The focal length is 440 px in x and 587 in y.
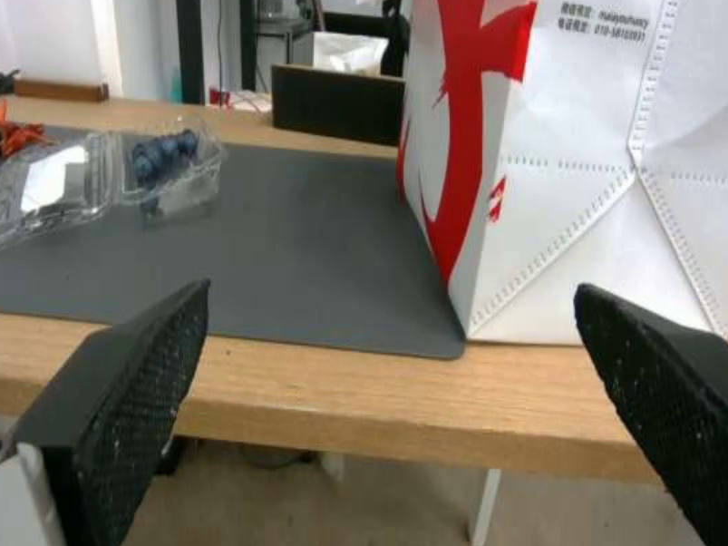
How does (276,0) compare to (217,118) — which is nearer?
(217,118)

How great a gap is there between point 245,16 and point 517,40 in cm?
133.5

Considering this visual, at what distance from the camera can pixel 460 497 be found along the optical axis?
1212mm

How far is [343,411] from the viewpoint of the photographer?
0.792ft

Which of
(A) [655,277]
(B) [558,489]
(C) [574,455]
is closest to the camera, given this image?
(C) [574,455]

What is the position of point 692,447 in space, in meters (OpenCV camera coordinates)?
(0.060, 0.024, 0.081)

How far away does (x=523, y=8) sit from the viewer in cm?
23.6

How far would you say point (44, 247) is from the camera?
355mm

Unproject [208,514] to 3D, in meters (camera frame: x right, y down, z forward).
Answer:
(-0.394, 0.458, 1.096)

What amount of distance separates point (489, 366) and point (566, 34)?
0.152 m

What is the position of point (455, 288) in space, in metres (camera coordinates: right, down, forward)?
(0.065, 0.009, 0.315)

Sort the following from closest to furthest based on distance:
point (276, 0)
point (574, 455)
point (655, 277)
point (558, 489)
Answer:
point (574, 455)
point (655, 277)
point (558, 489)
point (276, 0)

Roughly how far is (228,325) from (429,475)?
1079 mm

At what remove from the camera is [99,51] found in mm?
788

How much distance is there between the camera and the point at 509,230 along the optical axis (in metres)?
0.273

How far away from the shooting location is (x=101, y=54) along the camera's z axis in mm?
797

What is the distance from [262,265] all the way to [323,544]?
863 mm

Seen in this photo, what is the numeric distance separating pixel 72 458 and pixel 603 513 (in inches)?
56.41

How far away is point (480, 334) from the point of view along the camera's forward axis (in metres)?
0.295

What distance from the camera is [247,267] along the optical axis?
359 mm

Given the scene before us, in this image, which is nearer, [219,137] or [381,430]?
[381,430]

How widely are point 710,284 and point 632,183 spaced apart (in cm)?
8.5

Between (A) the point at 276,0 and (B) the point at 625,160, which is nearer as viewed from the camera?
(B) the point at 625,160
